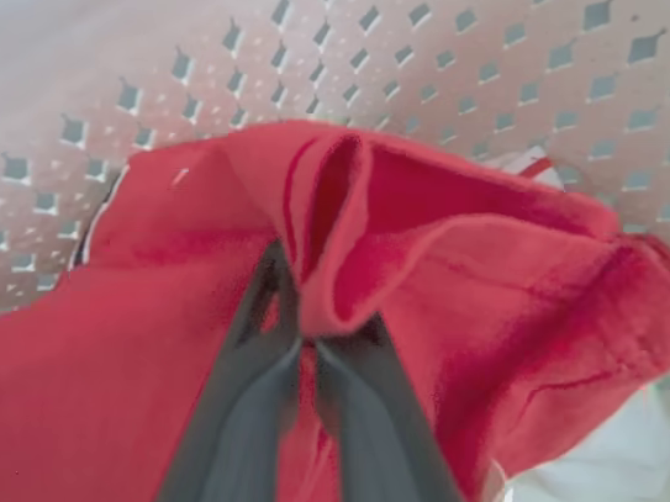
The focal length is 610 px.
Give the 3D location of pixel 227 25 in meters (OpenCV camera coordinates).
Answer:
(-0.022, -0.045, 0.117)

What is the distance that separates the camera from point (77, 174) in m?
0.116

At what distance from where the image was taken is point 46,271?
0.428 feet

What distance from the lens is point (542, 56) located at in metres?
0.154

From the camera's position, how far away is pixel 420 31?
0.504 feet

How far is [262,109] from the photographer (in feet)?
0.487

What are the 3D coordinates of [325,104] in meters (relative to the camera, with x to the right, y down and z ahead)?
(-0.003, -0.041, 0.165)

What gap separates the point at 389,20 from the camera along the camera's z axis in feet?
0.482

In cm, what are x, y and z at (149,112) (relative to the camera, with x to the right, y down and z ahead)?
(-3.8, -2.8, 12.0)

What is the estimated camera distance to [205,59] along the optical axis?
0.120 m

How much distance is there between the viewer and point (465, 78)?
0.548 ft

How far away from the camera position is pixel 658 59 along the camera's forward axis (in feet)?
0.465
